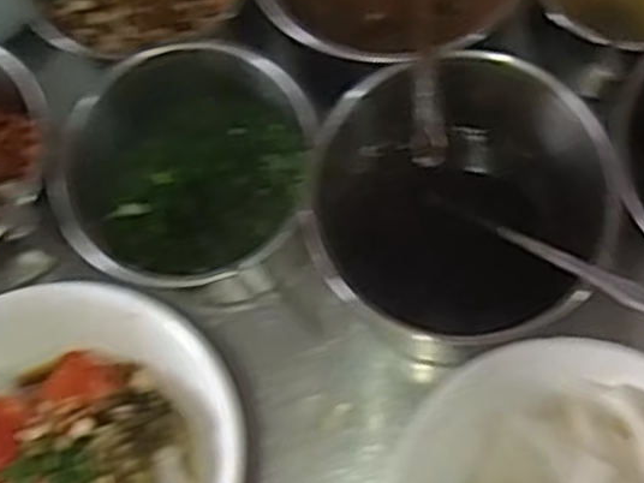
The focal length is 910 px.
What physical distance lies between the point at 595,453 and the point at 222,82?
30.2cm

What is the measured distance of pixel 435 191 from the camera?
0.53 meters

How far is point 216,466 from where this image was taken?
0.48m

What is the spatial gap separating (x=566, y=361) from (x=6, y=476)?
0.29 m

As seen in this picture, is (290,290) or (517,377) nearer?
(517,377)

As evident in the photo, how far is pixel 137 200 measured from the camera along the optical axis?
547 millimetres

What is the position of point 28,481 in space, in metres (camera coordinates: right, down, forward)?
(-0.146, 0.120, 0.481)

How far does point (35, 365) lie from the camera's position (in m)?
0.54

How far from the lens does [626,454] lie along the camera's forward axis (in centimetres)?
39.0

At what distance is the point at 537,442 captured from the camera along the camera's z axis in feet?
1.30

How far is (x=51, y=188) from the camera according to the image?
19.16 inches

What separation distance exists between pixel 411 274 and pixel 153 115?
18.0cm

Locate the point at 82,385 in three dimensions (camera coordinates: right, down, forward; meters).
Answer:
(-0.126, 0.076, 0.506)

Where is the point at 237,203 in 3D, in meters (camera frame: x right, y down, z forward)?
(-0.049, -0.023, 0.556)

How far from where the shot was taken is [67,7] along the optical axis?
1.838 feet

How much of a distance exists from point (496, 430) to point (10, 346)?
0.28m

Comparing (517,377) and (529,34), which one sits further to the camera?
(529,34)

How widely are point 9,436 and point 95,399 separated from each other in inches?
1.85

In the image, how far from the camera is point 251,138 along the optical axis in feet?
1.80

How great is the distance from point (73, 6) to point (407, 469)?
0.35 m
